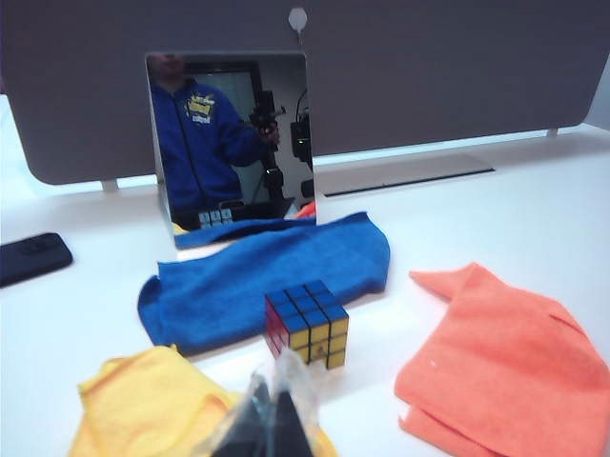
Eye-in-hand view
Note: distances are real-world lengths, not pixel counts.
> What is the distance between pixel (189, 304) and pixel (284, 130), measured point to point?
26.6 cm.
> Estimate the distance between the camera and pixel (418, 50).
79.5 cm.
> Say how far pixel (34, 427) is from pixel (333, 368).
24.1 cm.
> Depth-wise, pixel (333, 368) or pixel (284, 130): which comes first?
Pixel (333, 368).
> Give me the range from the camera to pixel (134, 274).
50.4 cm.
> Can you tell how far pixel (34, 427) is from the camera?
33.1 cm.
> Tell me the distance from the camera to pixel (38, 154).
61.9 cm.
